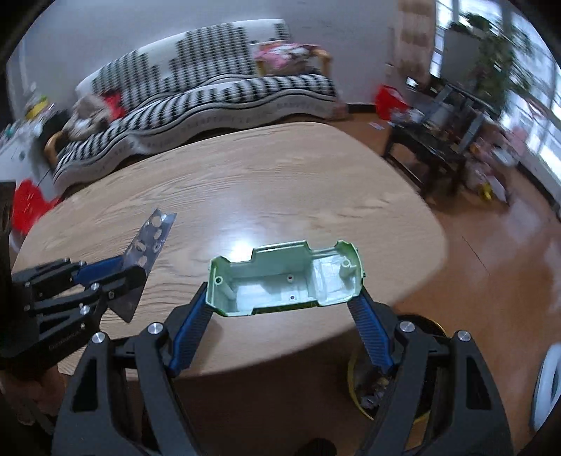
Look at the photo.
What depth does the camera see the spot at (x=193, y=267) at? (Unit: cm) Estimated at 26.1 centimetres.
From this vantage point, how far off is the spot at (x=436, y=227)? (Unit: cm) It's about 28.0 centimetres away.
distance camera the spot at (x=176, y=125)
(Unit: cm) Close to 80.1 centimetres.
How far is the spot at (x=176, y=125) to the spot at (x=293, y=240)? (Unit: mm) roughly 860 millimetres
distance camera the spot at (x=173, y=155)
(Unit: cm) That's 48.1 centimetres.
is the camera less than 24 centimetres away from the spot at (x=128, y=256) yes
